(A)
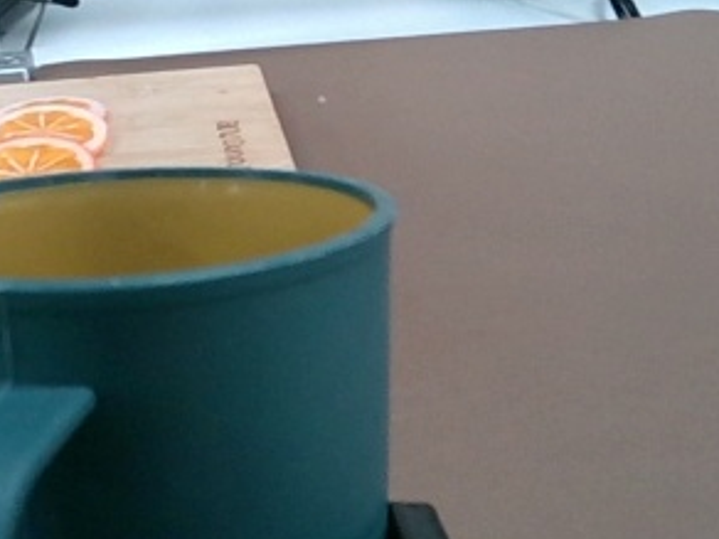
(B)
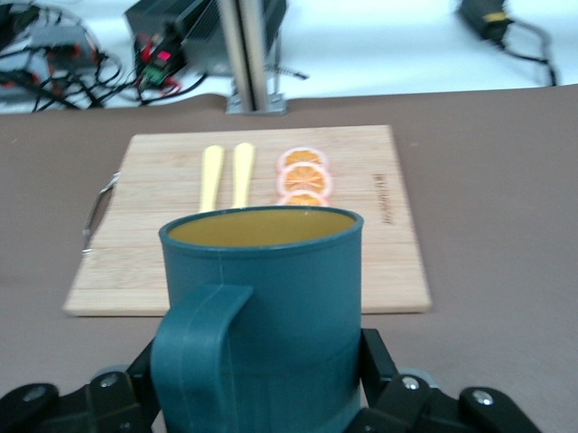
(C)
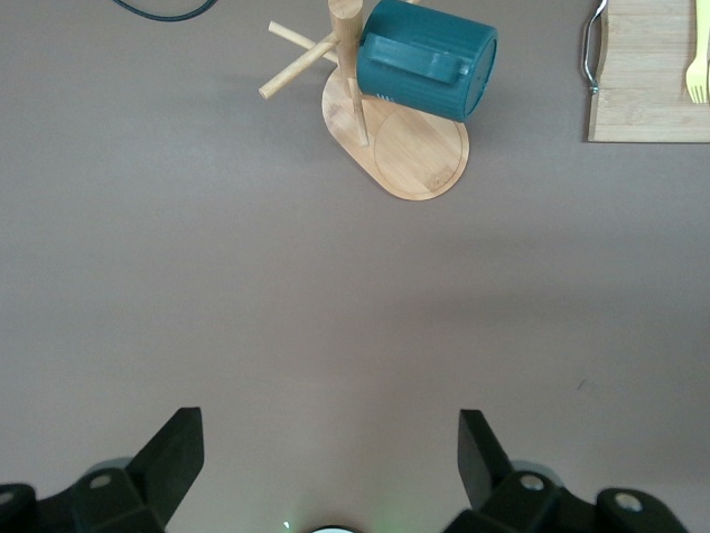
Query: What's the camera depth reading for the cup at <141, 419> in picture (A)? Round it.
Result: 10 cm.
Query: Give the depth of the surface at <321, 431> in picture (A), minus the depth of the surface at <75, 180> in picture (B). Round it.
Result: -32 cm.
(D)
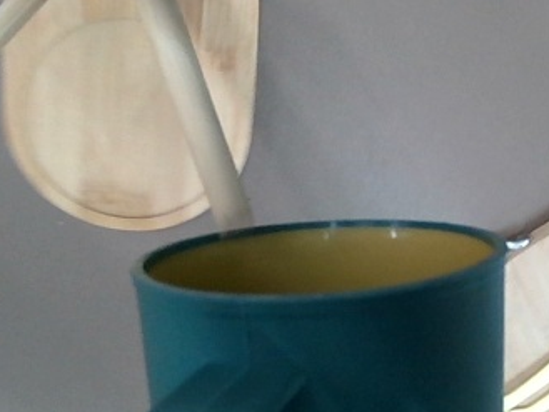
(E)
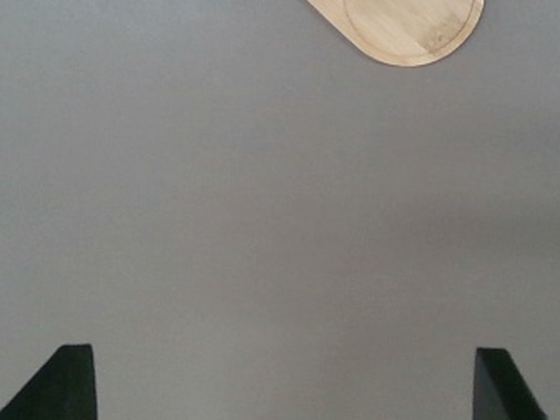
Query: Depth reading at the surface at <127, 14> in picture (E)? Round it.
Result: 59 cm.
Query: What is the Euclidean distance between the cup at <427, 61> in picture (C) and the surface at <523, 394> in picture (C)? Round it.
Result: 52 cm.
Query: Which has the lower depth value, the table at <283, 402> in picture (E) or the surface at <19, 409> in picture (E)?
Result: The surface at <19, 409> in picture (E).
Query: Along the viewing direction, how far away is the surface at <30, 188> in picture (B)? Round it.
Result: 43 cm.
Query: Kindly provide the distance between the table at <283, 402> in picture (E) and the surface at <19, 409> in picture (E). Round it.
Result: 58 cm.
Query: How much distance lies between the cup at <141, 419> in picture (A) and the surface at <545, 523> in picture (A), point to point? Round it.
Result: 17 cm.
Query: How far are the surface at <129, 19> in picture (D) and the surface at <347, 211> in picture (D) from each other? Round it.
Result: 18 cm.
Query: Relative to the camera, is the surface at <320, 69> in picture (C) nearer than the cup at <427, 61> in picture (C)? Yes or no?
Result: No.
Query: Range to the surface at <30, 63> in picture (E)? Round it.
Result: 61 cm.
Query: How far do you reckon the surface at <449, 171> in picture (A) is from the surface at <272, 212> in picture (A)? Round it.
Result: 27 cm.
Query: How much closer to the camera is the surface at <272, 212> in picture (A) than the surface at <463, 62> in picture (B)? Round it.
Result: 40 cm.
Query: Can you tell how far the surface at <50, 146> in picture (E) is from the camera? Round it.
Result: 63 cm.
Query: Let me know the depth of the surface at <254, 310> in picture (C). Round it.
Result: 64 cm.
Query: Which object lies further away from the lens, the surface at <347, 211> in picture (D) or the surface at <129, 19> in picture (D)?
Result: The surface at <347, 211> in picture (D).
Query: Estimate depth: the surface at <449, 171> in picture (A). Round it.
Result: 43 cm.
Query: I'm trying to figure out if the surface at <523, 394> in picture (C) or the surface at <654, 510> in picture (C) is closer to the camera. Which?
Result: The surface at <654, 510> in picture (C).
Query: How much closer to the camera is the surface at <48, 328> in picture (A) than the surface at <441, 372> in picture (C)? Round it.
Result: 56 cm.
